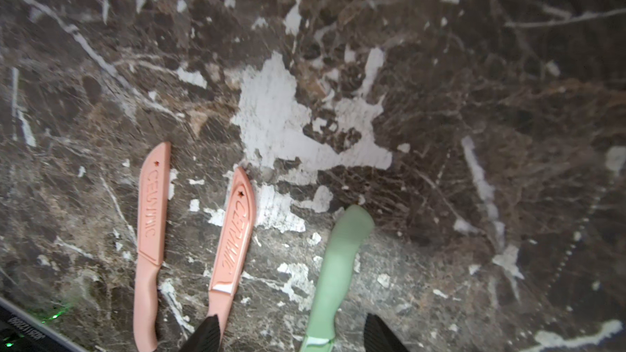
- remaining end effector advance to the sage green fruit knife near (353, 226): 2 in.
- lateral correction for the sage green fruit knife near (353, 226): Right.
